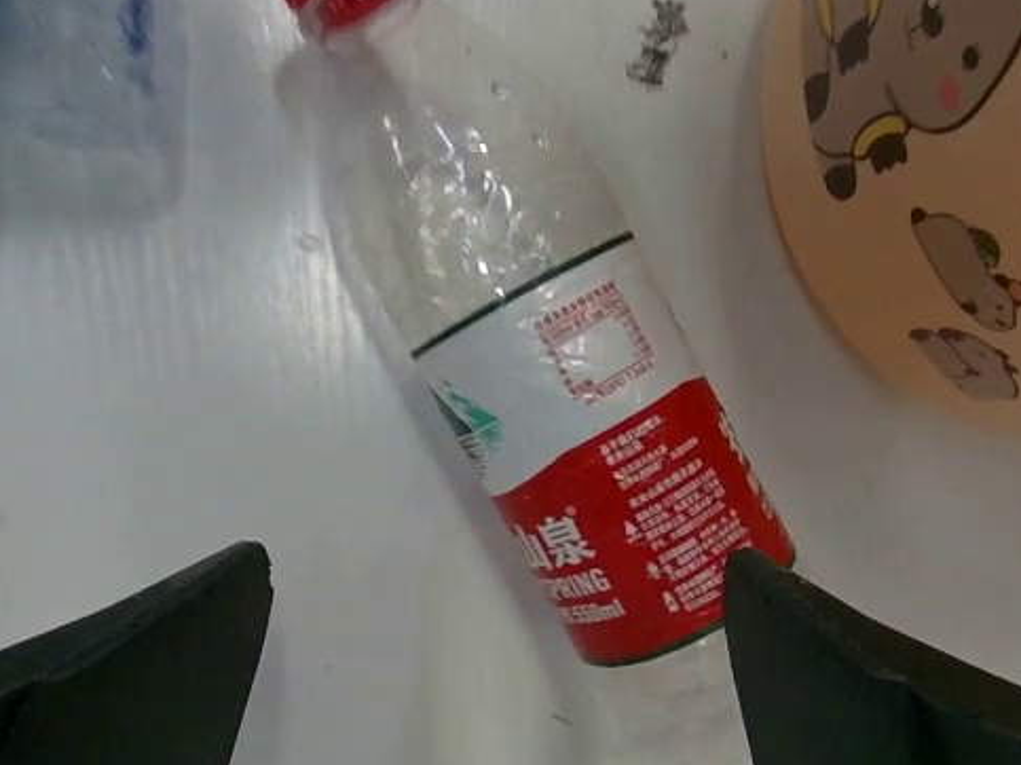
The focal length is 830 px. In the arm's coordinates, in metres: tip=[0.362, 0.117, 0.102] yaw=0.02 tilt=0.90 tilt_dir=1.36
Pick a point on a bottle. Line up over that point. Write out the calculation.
Bottle: pixel (470, 206)
Going straight down, the gripper lands at: (421, 526)
Gap right in the image ≈ 0.004 m
Gap up in the image ≈ 0.076 m
Image right, in the arm's axes = (cos(yaw), sin(yaw)) = (cos(0.02), sin(0.02)) = (1.000, 0.020)
Image up, in the arm's axes = (-sin(yaw), cos(yaw)) = (-0.020, 1.000)
Move = gap right * image right + gap up * image up = 0.004 * (1.000, 0.020) + 0.076 * (-0.020, 1.000) = (0.002, 0.076) m
Target = tip + move = (0.362, 0.117) + (0.002, 0.076) = (0.364, 0.193) m
Distance to move = sqrt(0.002^2 + 0.076^2) = 0.076 m
Lined up before the move (within 0.02 m)? 0.076 >= 0.02, so no
